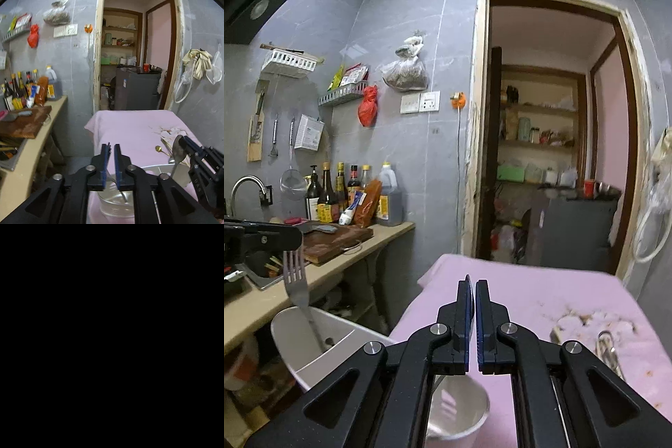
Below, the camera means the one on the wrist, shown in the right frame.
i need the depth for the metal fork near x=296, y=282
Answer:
approximately 12.8 centimetres
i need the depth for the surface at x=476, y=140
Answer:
approximately 75.4 centimetres
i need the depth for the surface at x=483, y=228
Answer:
approximately 157.2 centimetres
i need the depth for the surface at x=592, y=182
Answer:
approximately 105.1 centimetres
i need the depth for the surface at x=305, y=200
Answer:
approximately 83.8 centimetres
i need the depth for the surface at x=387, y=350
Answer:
approximately 7.1 centimetres
